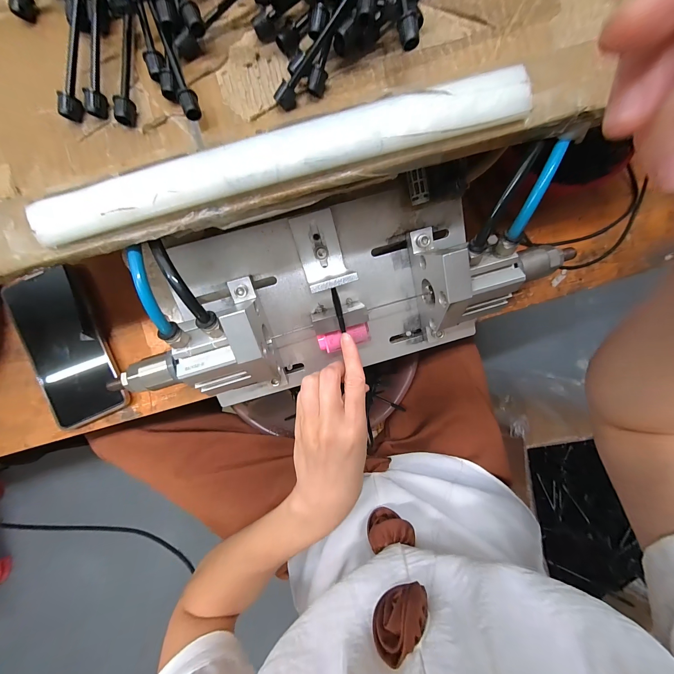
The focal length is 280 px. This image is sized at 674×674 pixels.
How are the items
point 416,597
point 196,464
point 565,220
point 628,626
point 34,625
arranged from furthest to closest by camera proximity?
point 34,625 > point 196,464 > point 565,220 > point 416,597 > point 628,626

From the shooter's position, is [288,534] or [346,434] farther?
[288,534]

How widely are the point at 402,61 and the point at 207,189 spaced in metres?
0.139

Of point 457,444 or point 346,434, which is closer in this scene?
point 346,434

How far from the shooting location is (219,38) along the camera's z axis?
0.171m

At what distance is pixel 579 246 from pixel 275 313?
13.48 inches

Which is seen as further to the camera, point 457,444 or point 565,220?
point 457,444

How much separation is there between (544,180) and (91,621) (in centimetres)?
239.9

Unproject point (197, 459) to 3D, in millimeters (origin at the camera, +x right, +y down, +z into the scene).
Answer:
(-191, 168, 390)

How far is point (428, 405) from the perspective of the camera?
452 millimetres

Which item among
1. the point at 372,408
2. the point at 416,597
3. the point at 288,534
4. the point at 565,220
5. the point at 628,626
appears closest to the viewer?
the point at 628,626

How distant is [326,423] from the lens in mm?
219

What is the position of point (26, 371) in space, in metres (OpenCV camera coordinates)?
(-0.324, 0.036, 0.296)

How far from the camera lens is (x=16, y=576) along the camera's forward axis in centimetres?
127.3

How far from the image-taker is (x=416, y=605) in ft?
0.664

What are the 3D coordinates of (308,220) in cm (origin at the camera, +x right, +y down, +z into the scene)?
(-2.5, -10.1, 24.6)

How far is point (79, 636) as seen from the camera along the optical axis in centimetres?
139.1

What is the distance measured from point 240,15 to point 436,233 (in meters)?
0.206

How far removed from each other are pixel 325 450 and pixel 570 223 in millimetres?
351

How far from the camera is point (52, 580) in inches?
53.19

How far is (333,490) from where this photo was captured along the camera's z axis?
0.223 m

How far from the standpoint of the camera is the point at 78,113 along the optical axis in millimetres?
168

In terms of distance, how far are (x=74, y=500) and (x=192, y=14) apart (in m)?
1.705
